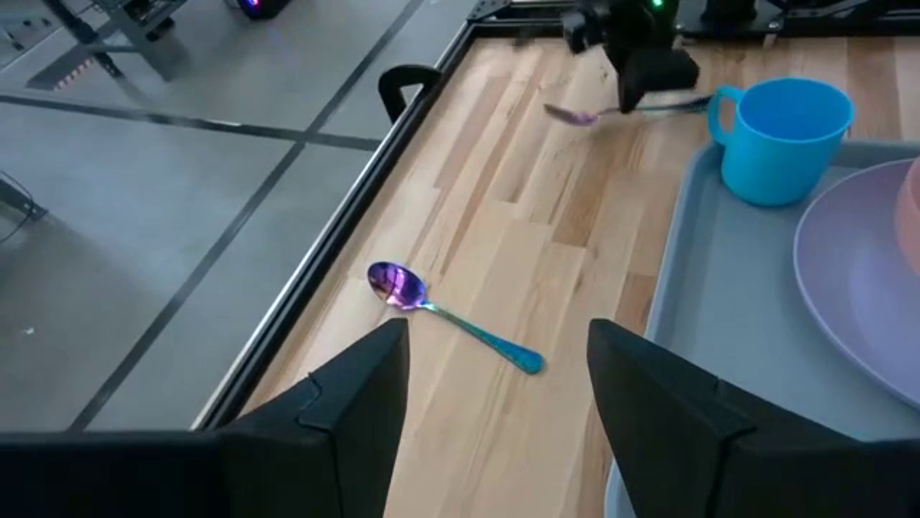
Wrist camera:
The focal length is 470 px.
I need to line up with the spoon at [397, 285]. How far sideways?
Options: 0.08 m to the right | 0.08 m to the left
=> 0.08 m to the left
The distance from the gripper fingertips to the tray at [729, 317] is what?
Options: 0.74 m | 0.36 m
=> 0.36 m
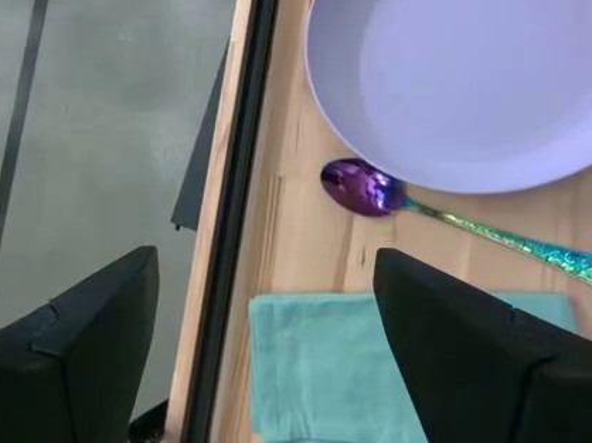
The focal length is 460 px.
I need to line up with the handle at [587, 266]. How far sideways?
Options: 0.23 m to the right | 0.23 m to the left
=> 0.23 m to the right
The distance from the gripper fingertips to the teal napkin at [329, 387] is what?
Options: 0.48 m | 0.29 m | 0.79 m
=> 0.29 m
